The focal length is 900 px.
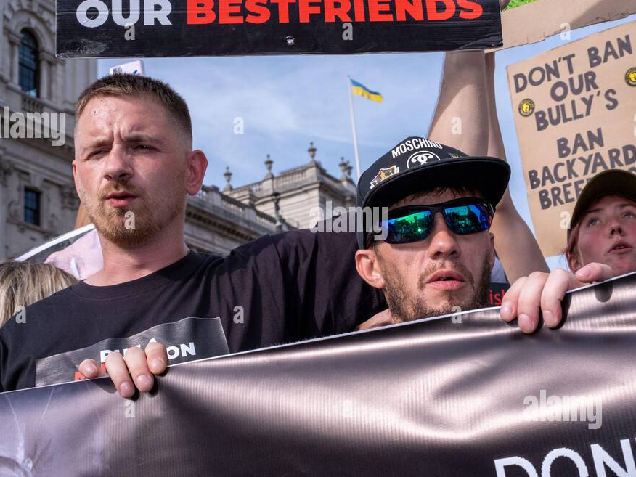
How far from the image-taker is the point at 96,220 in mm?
3015

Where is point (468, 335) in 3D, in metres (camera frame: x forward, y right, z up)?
(2.21, 0.37, -0.24)

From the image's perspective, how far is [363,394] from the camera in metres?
2.23

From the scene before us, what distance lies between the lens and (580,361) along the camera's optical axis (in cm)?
210

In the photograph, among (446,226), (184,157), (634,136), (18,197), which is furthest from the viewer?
(18,197)

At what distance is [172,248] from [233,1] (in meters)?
0.95

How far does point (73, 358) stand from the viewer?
112 inches

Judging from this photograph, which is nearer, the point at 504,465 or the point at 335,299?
the point at 504,465

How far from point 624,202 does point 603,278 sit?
76.3 inches

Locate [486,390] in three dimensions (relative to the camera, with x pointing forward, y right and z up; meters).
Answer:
(2.16, 0.41, -0.37)

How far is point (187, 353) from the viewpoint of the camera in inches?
110

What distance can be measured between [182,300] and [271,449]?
33.7 inches

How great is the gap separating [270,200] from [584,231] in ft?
154

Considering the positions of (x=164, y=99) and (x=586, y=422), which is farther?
(x=164, y=99)

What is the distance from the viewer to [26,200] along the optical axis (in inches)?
1254

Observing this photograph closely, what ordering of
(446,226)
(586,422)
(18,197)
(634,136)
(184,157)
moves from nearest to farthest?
(586,422) < (446,226) < (184,157) < (634,136) < (18,197)

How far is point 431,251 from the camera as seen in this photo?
2.63 m

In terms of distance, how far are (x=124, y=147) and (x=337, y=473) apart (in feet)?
4.59

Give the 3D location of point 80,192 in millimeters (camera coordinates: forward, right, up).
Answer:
(3088, -810, 158)

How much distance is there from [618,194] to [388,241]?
1761 millimetres

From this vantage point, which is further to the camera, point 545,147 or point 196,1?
point 545,147

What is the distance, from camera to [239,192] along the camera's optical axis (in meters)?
53.0

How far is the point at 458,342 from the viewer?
7.27 ft
